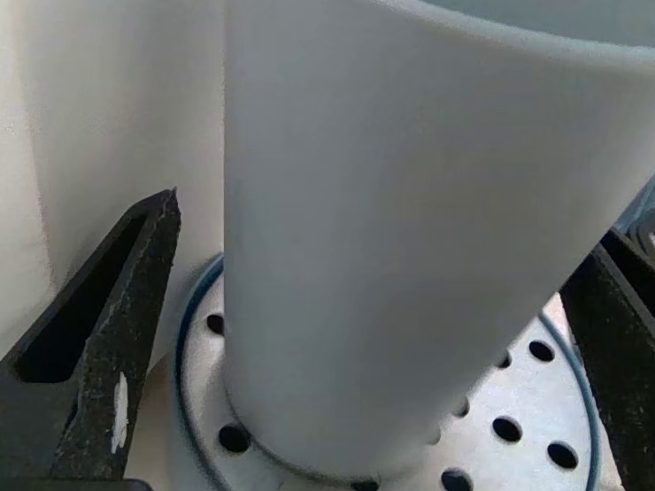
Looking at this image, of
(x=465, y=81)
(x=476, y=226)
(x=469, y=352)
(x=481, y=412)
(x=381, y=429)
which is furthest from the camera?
(x=481, y=412)

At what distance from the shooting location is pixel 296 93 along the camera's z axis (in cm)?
8.8

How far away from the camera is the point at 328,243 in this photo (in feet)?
0.345

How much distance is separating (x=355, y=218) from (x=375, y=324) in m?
0.027

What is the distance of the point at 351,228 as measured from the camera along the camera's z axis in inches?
3.96

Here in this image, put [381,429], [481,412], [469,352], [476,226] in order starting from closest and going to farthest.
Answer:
[476,226], [469,352], [381,429], [481,412]

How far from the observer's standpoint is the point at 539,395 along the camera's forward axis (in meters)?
0.195

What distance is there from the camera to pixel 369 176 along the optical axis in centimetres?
9.1

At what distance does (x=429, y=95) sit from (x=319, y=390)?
0.083m

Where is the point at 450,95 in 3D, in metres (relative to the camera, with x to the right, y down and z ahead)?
(0.016, -0.020, 0.075)

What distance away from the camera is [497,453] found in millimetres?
179

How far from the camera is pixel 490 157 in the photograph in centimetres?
8.2

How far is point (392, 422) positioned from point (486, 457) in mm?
51

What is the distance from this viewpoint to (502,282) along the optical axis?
0.104 meters

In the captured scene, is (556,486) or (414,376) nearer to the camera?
(414,376)

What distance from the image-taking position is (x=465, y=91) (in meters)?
0.074

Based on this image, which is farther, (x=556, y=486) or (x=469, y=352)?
(x=556, y=486)

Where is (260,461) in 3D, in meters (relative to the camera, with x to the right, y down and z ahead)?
(-0.020, 0.063, 0.168)

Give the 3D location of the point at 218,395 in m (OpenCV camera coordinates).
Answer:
(-0.034, 0.047, 0.179)

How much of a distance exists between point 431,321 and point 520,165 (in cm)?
4.1

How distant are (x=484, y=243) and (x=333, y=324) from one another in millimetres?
38

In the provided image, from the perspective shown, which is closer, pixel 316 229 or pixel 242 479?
pixel 316 229
